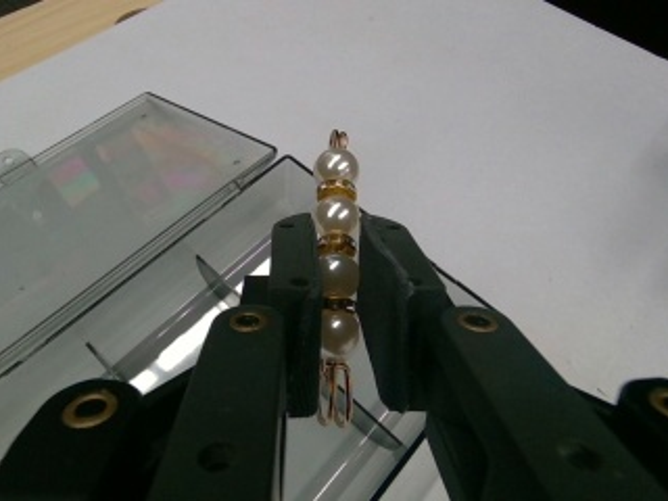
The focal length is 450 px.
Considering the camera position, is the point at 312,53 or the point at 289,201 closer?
the point at 289,201

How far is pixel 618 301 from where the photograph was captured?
0.25 meters

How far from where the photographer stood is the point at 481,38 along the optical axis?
35.5 cm

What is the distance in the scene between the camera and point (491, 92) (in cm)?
32.3

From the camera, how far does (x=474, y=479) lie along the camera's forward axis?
2.59 inches

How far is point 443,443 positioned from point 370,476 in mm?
127

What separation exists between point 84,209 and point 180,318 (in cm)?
8.6

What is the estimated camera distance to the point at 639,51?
0.37 m

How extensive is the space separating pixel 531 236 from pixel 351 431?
0.15m

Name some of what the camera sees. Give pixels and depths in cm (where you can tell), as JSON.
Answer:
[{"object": "pearl hair clip", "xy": [337, 278], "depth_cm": 10.8}, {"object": "open clear box", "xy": [178, 322]}]

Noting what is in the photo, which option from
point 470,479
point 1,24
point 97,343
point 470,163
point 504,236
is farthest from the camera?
point 1,24

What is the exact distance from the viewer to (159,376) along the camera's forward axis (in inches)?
7.74

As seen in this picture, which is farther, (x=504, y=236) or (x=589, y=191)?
(x=589, y=191)

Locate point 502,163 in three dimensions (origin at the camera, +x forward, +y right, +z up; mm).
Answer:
(289, 104, 54)

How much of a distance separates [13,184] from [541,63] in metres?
0.36

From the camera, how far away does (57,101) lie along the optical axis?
27.4 centimetres

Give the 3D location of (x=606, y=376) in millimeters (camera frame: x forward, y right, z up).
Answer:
(225, 130, -61)

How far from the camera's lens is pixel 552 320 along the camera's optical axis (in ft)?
0.78
